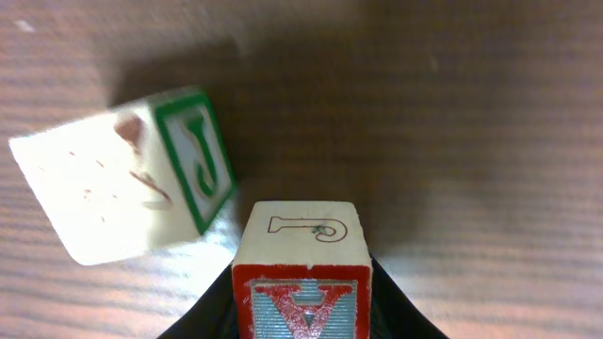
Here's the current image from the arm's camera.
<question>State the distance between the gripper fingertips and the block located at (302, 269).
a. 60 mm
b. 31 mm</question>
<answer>b.</answer>
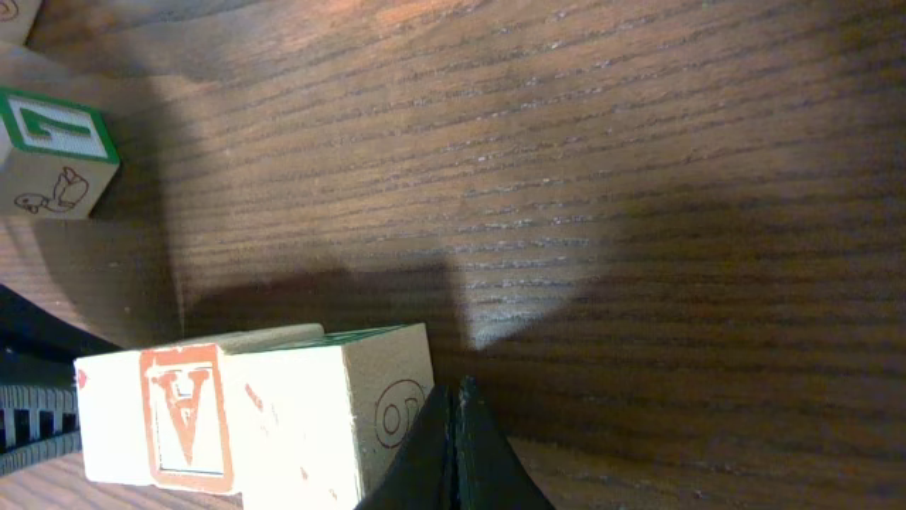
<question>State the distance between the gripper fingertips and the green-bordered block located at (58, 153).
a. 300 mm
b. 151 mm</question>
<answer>b.</answer>
